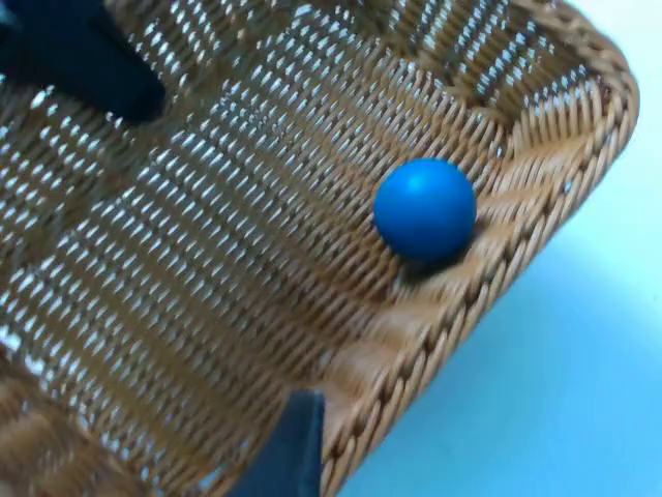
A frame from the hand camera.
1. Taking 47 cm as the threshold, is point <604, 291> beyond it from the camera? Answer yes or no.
No.
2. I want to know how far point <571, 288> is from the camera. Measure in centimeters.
36.0
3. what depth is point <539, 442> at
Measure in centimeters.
34.2
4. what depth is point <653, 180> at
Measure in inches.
14.8
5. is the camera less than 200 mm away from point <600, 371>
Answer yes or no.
No.
